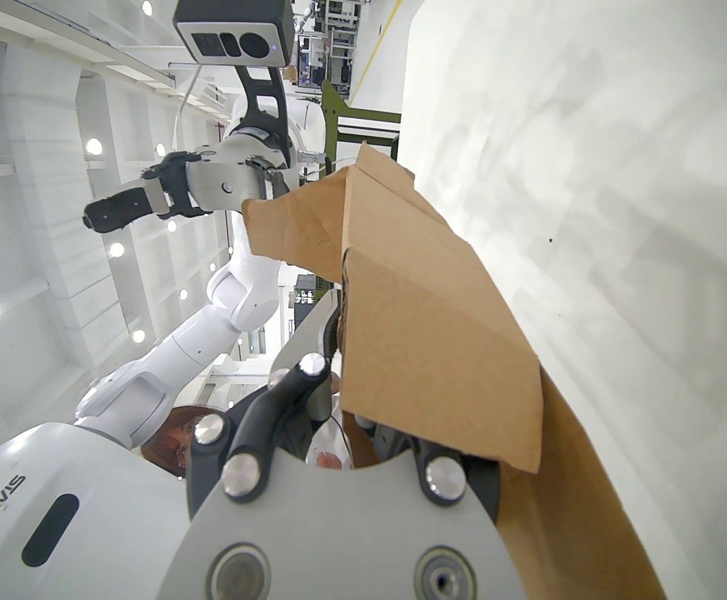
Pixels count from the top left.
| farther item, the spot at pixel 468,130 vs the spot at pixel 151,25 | The spot at pixel 151,25 |
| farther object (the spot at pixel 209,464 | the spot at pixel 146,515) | The spot at pixel 146,515 |
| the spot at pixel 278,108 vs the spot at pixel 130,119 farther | The spot at pixel 130,119 |
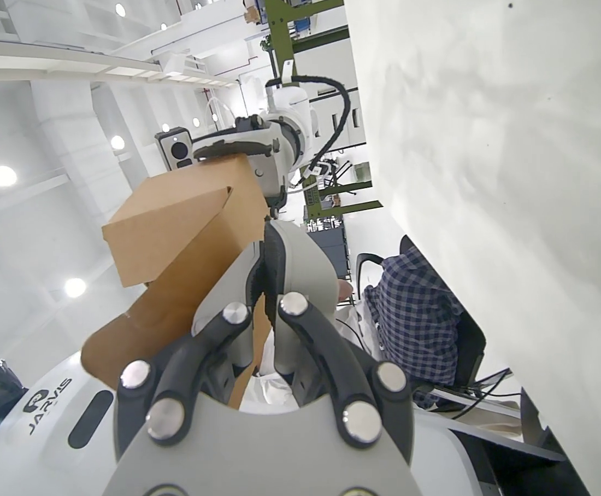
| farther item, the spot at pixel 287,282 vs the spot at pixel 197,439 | The spot at pixel 287,282 |
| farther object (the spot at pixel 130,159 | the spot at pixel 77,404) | The spot at pixel 130,159 |
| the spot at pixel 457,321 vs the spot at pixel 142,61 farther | The spot at pixel 142,61 |
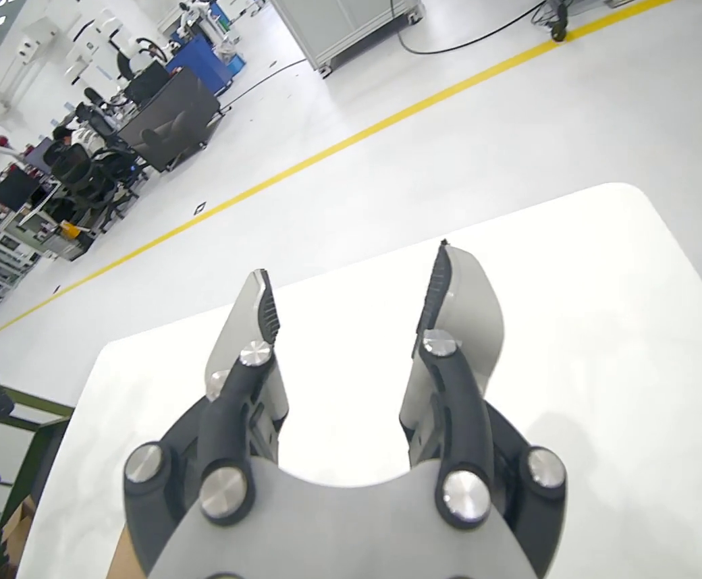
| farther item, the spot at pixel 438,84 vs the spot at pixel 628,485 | The spot at pixel 438,84 |
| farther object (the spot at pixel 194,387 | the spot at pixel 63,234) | The spot at pixel 63,234 |
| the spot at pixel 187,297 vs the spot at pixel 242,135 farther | The spot at pixel 242,135 |
